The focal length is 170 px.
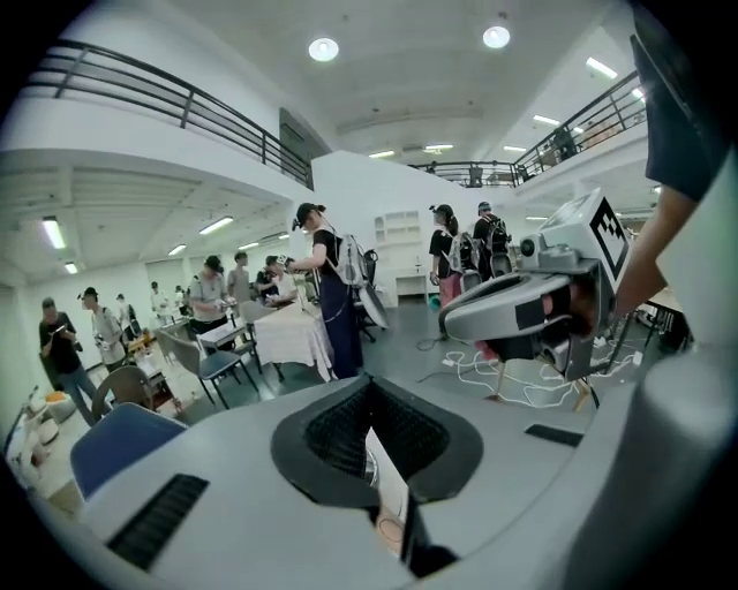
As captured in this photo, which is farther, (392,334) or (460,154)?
(460,154)

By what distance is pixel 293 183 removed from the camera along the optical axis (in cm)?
336.4

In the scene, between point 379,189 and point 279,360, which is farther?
point 379,189

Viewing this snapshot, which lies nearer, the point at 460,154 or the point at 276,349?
the point at 276,349

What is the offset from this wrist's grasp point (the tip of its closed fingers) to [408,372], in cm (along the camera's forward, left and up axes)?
(148.1, -37.6, -74.1)

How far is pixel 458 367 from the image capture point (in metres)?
1.498

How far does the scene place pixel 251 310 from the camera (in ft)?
6.025

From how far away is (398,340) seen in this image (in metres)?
2.278

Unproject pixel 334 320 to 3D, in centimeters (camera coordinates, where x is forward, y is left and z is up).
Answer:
(145.9, 29.4, -25.0)

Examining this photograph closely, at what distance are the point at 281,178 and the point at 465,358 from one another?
14.166 ft

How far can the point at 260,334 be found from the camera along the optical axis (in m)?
1.499

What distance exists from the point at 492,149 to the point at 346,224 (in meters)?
8.141

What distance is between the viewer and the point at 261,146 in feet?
8.135

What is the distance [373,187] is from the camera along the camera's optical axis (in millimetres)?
3865

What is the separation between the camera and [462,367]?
147.8 centimetres

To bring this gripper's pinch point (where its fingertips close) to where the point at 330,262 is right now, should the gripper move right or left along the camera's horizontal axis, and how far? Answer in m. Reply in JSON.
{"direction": "left", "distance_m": 0.320}

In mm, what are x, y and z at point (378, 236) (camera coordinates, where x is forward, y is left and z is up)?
(4051, -224, 1314)

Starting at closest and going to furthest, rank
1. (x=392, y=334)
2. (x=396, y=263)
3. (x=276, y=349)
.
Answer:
(x=276, y=349)
(x=392, y=334)
(x=396, y=263)

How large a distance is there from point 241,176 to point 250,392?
2.978 meters

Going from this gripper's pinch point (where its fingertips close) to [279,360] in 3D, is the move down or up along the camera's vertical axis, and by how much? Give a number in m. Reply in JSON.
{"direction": "down", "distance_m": 0.598}

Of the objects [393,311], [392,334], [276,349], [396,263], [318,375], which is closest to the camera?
[276,349]

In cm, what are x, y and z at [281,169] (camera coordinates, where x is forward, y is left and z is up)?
(349.0, 213.5, 298.1)

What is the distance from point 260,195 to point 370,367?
3.504 metres

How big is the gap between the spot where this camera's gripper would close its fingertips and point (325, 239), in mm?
1313

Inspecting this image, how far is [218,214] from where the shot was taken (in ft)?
10.947

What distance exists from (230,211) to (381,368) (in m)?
4.848

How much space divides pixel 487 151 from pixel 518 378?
10192 millimetres
